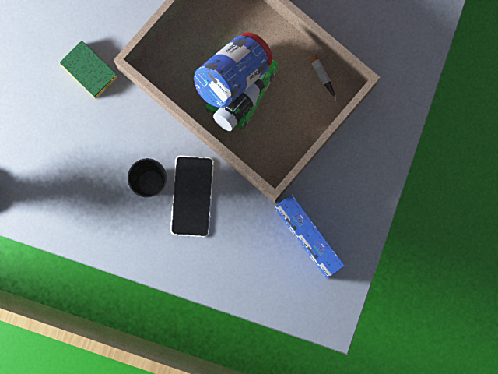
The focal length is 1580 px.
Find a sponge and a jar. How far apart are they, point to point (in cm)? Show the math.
Sponge: at (89, 69), depth ≈ 302.9 cm
Jar: at (233, 69), depth ≈ 286.5 cm
Gap in the image plane ≈ 27.9 cm
Depth gap = 302.9 − 286.5 = 16.4 cm
Distance = √(gap in the image plane² + depth gap²) = √(27.9² + 16.4²) = 32.4 cm
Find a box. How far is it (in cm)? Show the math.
Pixel: (309, 236)
Edges: (283, 201), (335, 272)
Size in the image = √((335 − 283)² + (272 − 201)²) = 88 px
Real size ≈ 16.4 cm
Depth = focal length × real size ÷ size in the image = 1580 × 16.4 ÷ 88 = 294.5 cm
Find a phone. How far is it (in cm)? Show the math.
Pixel: (192, 196)
Edges: (189, 235), (194, 157)
Size in the image = √((194 − 189)² + (235 − 157)²) = 78 px
Real size ≈ 15.2 cm
Depth = focal length × real size ÷ size in the image = 1580 × 15.2 ÷ 78 = 307.9 cm
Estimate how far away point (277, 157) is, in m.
3.049
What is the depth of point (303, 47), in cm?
306.7
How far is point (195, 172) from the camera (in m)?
3.042
